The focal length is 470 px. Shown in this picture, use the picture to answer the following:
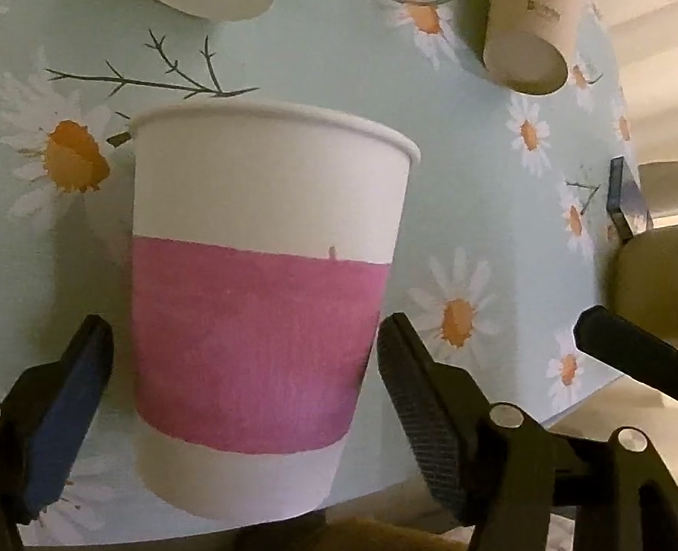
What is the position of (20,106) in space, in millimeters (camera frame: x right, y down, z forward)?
(-92, -48, 108)

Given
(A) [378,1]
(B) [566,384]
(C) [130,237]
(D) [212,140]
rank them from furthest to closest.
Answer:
(B) [566,384], (A) [378,1], (C) [130,237], (D) [212,140]

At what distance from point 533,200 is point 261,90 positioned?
7.23 inches

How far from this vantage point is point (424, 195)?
0.675ft

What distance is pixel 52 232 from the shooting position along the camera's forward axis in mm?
116

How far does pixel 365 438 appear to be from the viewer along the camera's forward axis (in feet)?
0.603

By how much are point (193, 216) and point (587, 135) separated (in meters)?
0.350

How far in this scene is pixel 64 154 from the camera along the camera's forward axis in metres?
0.117

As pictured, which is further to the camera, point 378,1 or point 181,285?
point 378,1

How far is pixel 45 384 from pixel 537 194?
271mm

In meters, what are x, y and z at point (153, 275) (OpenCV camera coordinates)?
(-0.037, 0.001, 0.090)

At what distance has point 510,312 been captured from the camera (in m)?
0.245

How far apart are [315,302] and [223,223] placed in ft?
0.076

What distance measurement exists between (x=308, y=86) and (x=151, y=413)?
13.1cm

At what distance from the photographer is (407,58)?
20.5 cm

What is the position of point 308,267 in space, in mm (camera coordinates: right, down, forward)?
(-6, -1, 87)

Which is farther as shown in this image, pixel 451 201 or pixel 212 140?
pixel 451 201

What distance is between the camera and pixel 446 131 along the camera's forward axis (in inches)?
8.58

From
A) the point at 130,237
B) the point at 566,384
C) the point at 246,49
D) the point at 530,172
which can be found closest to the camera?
the point at 130,237

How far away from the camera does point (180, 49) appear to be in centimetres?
13.9

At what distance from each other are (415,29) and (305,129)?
16.8 centimetres

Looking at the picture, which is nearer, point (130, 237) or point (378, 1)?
point (130, 237)

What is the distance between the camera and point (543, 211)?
0.893 feet
